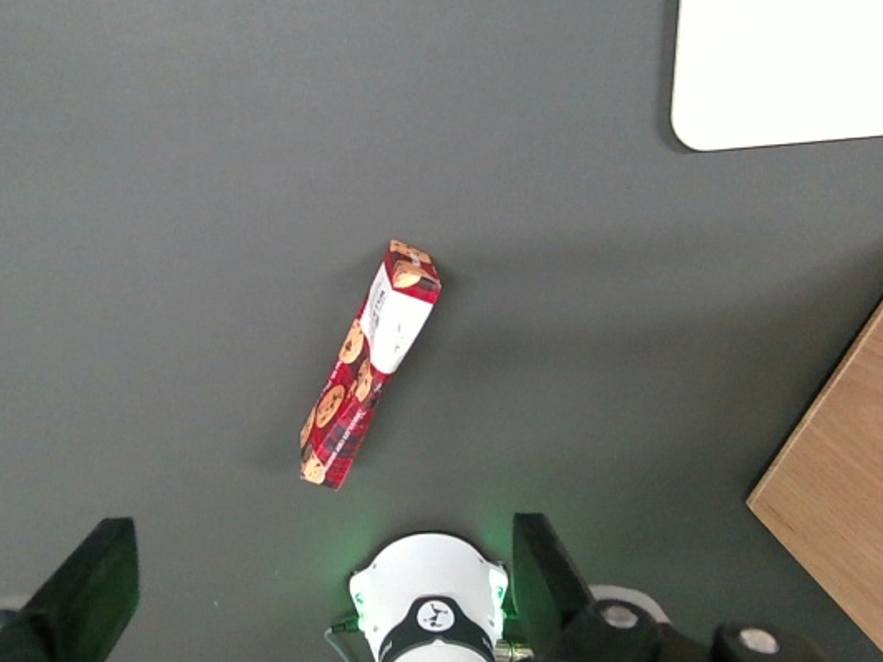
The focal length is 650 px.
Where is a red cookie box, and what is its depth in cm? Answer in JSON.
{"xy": [370, 367], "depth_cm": 57.3}
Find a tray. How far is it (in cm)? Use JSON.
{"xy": [785, 30], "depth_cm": 55.1}
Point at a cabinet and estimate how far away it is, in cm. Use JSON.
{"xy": [835, 496], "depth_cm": 59.9}
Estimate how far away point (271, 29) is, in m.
0.558
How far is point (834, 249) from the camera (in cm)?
61.9
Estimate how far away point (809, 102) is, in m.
0.570
